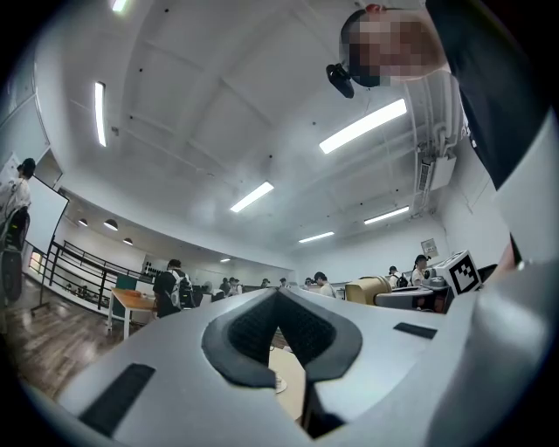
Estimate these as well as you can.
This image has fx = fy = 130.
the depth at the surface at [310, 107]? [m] 1.7m.
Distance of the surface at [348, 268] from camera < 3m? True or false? False.
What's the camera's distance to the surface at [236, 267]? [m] 7.2m.
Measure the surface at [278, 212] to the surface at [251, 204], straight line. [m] 0.9m.
